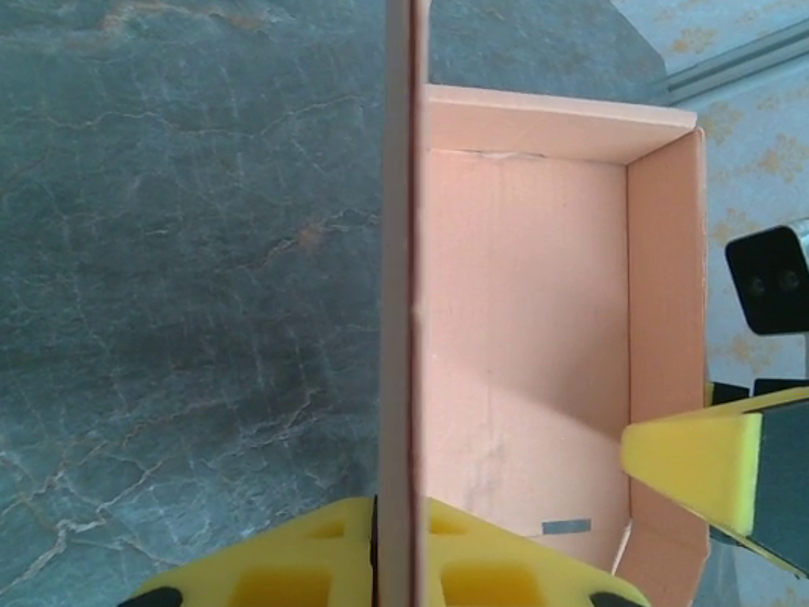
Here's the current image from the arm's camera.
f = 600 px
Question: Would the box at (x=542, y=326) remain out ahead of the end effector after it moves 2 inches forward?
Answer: yes

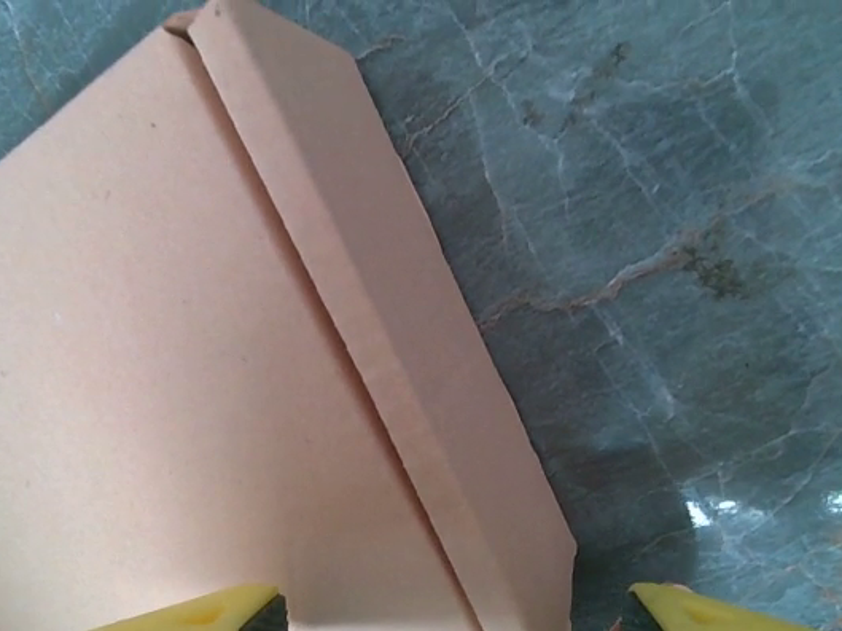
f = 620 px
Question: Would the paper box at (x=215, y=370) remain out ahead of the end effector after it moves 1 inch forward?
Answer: no

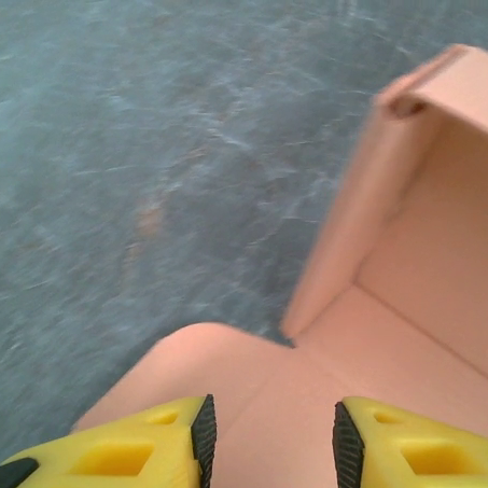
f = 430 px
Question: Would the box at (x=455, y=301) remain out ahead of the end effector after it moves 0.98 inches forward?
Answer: yes

